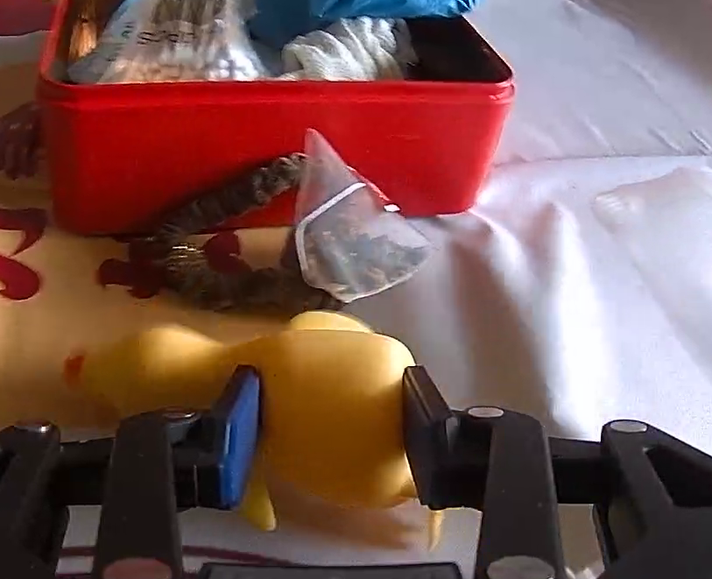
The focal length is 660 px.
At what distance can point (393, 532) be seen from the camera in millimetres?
175

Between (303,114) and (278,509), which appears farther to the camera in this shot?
(303,114)

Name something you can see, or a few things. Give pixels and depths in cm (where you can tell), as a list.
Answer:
- yellow rubber duck (328,386): 13.9 cm
- red tin box (267,132): 22.3 cm
- clear pyramid tea bag (350,237)
- white knotted cord (346,53)
- brown braided rope (215,237)

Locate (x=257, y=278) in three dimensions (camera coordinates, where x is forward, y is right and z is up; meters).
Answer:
(0.226, -0.034, 0.004)

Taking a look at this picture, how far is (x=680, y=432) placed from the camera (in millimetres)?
223

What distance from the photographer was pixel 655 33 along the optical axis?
0.50m

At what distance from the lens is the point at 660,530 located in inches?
2.64

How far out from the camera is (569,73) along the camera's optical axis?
41.8cm

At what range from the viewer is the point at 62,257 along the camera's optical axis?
0.754 ft

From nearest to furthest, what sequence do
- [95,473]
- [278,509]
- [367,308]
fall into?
[95,473]
[278,509]
[367,308]

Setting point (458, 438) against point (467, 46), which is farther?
point (467, 46)

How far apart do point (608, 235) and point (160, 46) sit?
219mm

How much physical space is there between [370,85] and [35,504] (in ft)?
0.61

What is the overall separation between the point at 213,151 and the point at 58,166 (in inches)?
2.29

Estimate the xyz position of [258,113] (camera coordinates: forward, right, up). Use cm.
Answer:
(21.6, -3.3, 6.0)

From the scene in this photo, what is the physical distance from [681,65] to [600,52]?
82 mm

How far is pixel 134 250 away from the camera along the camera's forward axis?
23.9 cm

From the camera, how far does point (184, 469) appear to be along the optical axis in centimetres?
9.5
